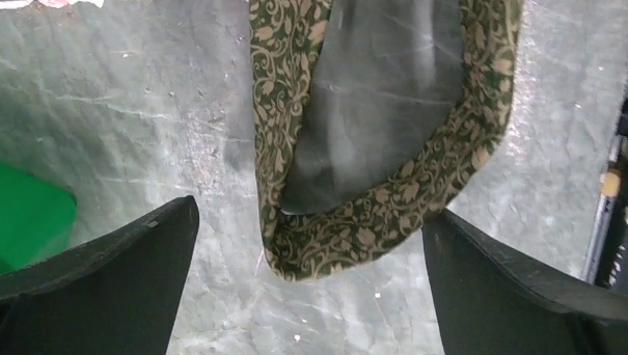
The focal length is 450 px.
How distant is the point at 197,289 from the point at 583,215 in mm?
159

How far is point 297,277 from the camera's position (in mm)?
157

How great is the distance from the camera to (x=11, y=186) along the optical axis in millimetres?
167

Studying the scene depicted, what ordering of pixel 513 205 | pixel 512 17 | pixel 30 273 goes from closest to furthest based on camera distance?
1. pixel 30 273
2. pixel 512 17
3. pixel 513 205

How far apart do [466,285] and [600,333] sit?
0.161 feet

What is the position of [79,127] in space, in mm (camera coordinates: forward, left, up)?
(168, 87, 19)

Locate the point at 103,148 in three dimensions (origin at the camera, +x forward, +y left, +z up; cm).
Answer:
(17.1, 8.0, 1.1)

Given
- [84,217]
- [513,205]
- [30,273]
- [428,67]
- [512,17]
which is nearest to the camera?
[30,273]

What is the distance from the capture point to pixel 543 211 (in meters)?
0.16

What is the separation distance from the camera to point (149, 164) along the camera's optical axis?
0.565 ft

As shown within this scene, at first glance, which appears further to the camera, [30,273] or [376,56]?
[376,56]

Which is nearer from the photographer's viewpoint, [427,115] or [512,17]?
[512,17]

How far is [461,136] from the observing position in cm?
14.0

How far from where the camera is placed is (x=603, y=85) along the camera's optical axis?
14.0 centimetres

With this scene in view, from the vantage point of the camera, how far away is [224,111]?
0.16 meters

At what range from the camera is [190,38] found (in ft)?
0.48

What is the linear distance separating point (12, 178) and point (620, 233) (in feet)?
0.75

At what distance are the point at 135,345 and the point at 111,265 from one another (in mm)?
24

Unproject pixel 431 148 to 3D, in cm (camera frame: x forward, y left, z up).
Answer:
(15.0, -4.0, 1.0)

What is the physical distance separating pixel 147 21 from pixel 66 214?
83 mm

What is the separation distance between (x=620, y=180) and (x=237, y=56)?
141mm

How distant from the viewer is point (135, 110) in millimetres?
162
